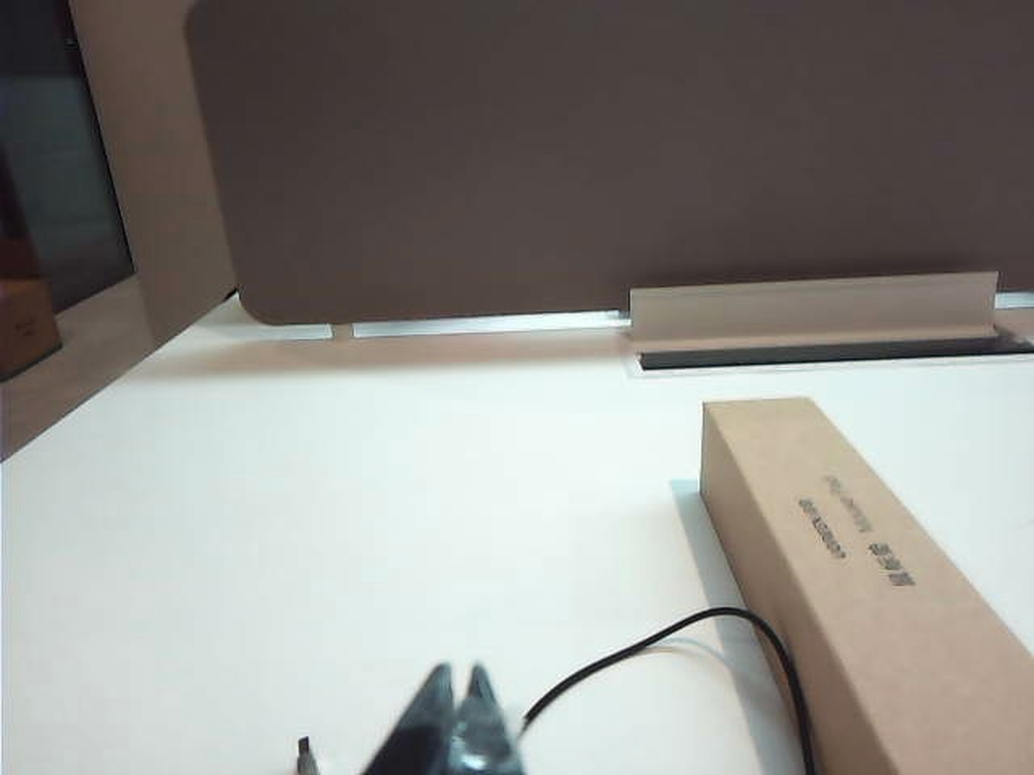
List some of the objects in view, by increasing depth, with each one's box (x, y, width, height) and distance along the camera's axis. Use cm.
brown cardboard box: [701, 399, 333, 376], 24.6 cm
black cable: [522, 607, 296, 168], 28.3 cm
dark gray desk divider: [186, 0, 848, 323], 71.9 cm
brown cardboard box: [0, 279, 61, 100], 317.2 cm

